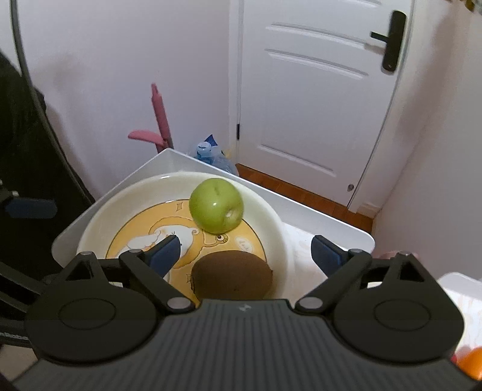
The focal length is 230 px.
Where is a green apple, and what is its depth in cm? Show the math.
Pixel: (216, 209)
Opposite edges: (198, 184), (234, 228)
Size in pixels = √((234 − 198)² + (228 − 184)²) = 57 px
Physical size ≈ 5.4 cm
Distance from the camera = focal length × physical size ÷ size in pixels = 230 × 5.4 ÷ 57 = 21.8 cm
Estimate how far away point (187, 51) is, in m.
0.778
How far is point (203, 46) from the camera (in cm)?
84.2
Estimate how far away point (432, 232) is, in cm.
46.6
